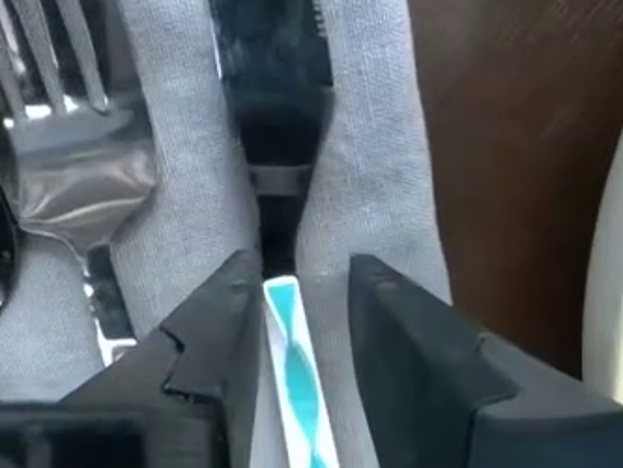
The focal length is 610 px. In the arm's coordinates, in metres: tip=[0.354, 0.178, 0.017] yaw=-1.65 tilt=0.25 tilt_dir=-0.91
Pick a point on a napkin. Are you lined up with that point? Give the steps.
Napkin: at (393, 60)
Where the gripper would land: (312, 283)
Offset right in the image ≈ 0.013 m
Offset up in the image ≈ 0.039 m
Image right, in the arm's axes = (cos(yaw), sin(yaw)) = (cos(-1.65), sin(-1.65)) = (-0.079, -0.997)
Image up, in the arm's axes = (-sin(yaw), cos(yaw)) = (0.997, -0.079)
Move = offset right · image right + offset up · image up = 0.013 · (-0.079, -0.997) + 0.039 · (0.997, -0.079) = (0.038, -0.016) m
New position = tip + move = (0.354, 0.178) + (0.038, -0.016) = (0.392, 0.162) m
Distance to move = √(0.038² + (-0.016)²) = 0.041 m
Lined up (within 0.02 m)? 0.041 ≥ 0.02, so no
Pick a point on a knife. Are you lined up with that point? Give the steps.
Knife: at (257, 17)
Where the gripper would land: (312, 283)
Offset right in the image ≈ -0.011 m
Offset up in the image ≈ 0.046 m
Image right, in the arm's axes = (cos(yaw), sin(yaw)) = (cos(-1.65), sin(-1.65)) = (-0.079, -0.997)
Image up, in the arm's axes = (-sin(yaw), cos(yaw)) = (0.997, -0.079)
Move = offset right · image right + offset up · image up = -0.011 · (-0.079, -0.997) + 0.046 · (0.997, -0.079) = (0.047, 0.007) m
New position = tip + move = (0.354, 0.178) + (0.047, 0.007) = (0.401, 0.185) m
Distance to move = √(0.047² + 0.007²) = 0.048 m
Lined up (within 0.02 m)? 0.048 ≥ 0.02, so no
